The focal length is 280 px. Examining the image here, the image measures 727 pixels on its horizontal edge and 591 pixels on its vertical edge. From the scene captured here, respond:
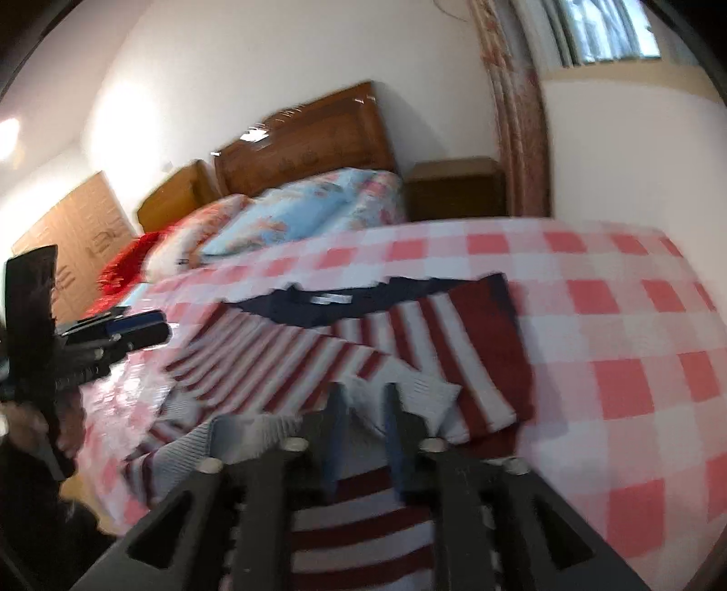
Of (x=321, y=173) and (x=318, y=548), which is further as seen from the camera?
(x=321, y=173)

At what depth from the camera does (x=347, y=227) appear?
1021 mm

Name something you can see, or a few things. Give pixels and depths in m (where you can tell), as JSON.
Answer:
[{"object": "glossy brown wooden headboard", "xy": [309, 141], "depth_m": 1.492}, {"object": "blue floral pillow", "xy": [296, 218], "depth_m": 1.005}, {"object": "brown bedside cabinet", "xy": [455, 191], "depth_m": 1.239}, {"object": "grey ribbed hem", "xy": [255, 432]}, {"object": "red-and-white checked bed cover", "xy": [614, 318]}, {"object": "red-and-white striped knitted sweater", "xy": [455, 346], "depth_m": 0.223}]

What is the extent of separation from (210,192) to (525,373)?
262.1 cm

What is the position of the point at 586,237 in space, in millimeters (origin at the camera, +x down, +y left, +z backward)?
(-107, -303, -275)

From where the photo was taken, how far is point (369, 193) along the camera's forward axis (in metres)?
1.245

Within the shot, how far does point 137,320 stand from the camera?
0.209m

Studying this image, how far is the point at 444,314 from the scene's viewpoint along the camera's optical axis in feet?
0.829

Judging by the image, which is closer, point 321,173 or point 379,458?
point 379,458

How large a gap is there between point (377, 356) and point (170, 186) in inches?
115.02

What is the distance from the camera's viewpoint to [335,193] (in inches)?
46.25

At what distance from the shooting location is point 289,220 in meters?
0.982

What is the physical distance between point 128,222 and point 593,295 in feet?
14.887

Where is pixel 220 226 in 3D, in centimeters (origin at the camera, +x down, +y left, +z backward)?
(-45.2, 69.7, -122.7)

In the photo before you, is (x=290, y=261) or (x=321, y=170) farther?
(x=321, y=170)

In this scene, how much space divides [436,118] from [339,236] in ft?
4.320

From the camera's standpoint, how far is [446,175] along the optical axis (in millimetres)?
1218

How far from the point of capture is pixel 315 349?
0.262 meters
